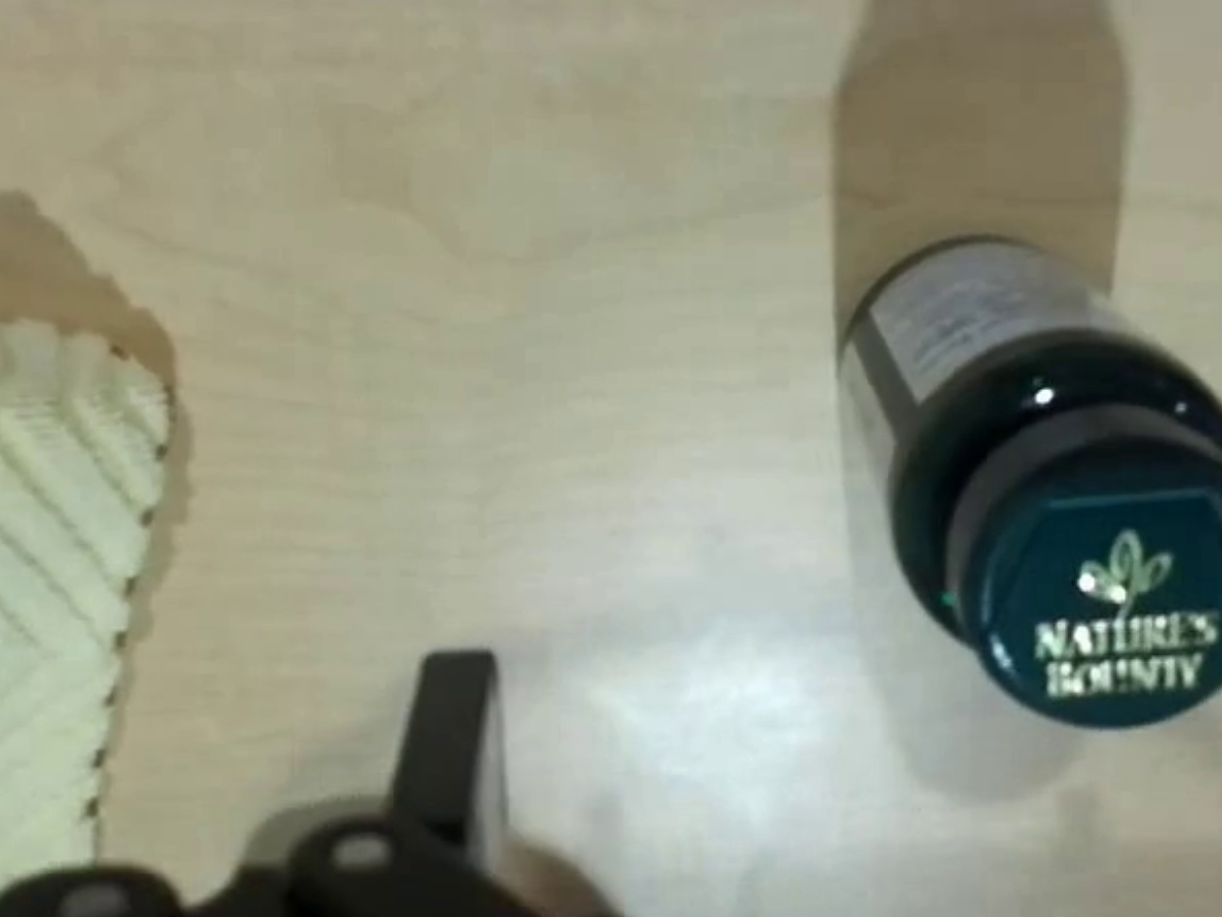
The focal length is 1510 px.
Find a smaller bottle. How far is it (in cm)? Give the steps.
Location: (1087, 542)
Edge pixels: (922, 605), (1178, 363)
Apparent size = √((1178 - 922)² + (605 - 363)²) = 352 px
Physical size ≈ 4.6 cm
Distance from the camera = focal length × physical size / apparent size = 1510 × 4.6 / 352 = 19.7 cm
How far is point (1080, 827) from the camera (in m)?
0.327
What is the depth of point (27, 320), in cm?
28.7
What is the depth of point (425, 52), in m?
0.268
